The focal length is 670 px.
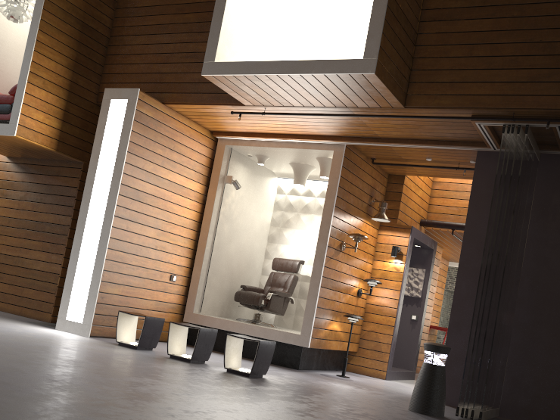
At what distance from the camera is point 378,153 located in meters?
9.18

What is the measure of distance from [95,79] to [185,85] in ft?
4.83

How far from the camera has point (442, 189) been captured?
11.3 m

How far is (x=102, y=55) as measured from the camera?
9425 millimetres

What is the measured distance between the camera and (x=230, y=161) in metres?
9.89

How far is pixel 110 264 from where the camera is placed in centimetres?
815

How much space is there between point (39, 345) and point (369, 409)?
10.2 feet

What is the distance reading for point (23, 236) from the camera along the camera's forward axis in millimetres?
9498

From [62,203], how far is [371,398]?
16.6 ft

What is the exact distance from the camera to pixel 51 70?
868 centimetres

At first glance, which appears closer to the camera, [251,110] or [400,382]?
[251,110]

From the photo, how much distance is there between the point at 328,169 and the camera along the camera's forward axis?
9421mm

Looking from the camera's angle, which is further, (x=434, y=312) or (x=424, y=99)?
(x=434, y=312)

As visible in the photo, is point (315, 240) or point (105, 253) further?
point (315, 240)

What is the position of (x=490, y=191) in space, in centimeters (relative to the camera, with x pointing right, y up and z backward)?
(249, 22, -796)

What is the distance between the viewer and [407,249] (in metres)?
9.94

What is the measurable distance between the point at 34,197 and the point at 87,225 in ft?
5.63

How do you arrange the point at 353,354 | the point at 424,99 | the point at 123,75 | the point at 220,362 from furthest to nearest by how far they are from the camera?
the point at 353,354 > the point at 123,75 > the point at 220,362 > the point at 424,99

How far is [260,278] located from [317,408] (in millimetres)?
5615

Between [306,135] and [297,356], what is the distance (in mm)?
2929

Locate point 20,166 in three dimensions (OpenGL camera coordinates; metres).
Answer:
(-3.76, 0.63, -9.83)

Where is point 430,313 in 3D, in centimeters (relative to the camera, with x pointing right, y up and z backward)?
(330, -226, -1450)

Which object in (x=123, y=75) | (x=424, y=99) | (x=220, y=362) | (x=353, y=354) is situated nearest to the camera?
(x=424, y=99)
